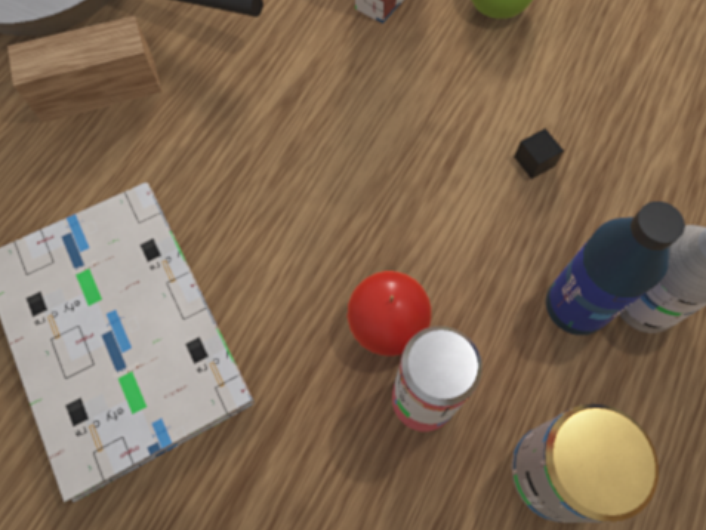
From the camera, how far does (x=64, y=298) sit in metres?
0.561

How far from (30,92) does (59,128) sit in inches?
1.90

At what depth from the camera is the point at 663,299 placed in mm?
502

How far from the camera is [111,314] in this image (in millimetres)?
555

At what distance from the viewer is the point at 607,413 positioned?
43.1cm

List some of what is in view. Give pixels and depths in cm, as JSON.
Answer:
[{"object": "bottle", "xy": [691, 276], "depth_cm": 46.9}, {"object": "can", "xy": [586, 467], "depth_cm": 41.9}]

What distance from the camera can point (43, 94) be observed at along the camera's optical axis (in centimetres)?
61.3

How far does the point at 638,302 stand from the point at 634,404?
87 mm

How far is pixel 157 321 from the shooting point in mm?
552

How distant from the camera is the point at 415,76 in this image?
0.668 meters

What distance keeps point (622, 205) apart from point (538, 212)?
83 mm

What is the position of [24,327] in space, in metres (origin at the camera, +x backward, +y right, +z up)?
(-0.551, -0.278, -0.053)

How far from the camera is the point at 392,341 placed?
510 mm

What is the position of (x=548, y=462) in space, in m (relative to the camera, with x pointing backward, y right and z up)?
(-0.423, 0.128, -0.129)

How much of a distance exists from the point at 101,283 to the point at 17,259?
0.266 ft
